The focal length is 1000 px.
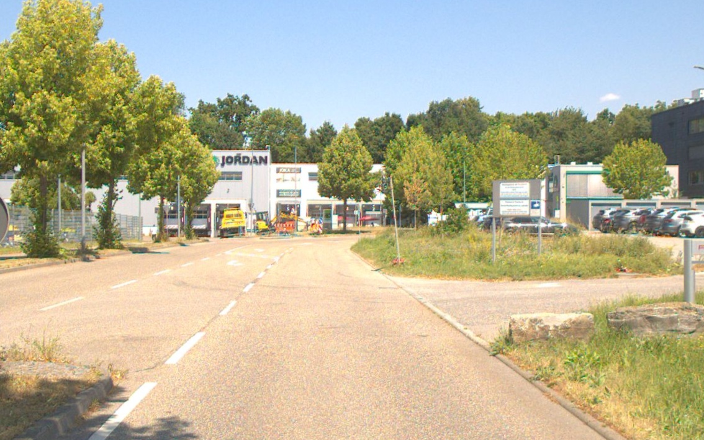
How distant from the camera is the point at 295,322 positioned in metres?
15.5

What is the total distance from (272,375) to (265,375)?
0.09 m

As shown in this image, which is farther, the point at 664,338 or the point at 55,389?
the point at 664,338

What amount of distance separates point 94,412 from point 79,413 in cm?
36

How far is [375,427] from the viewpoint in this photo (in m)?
7.43

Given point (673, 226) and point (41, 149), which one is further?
point (673, 226)

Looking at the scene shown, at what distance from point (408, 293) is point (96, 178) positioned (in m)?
25.4

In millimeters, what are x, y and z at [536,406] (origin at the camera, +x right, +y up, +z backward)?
(1570, -1522, -8627)

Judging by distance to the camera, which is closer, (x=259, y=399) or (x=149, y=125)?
(x=259, y=399)

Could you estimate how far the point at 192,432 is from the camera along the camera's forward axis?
23.5ft

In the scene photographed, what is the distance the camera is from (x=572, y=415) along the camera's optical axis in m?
8.29

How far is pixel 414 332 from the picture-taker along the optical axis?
1457cm

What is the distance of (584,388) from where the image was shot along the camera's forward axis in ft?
29.5

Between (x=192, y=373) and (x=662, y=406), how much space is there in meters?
4.53

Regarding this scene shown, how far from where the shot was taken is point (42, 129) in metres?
31.3

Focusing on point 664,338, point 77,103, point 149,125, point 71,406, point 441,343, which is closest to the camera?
point 71,406

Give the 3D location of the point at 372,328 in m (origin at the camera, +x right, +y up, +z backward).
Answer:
(0.30, -1.55, -14.94)

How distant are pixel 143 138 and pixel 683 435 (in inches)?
1565

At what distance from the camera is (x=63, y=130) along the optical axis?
105 ft

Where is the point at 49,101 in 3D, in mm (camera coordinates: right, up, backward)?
(-9495, 3546, -31134)

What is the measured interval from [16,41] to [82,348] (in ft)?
76.0

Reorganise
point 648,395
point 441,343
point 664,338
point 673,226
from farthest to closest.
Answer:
point 673,226 > point 441,343 > point 664,338 > point 648,395

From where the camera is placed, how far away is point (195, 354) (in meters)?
11.4
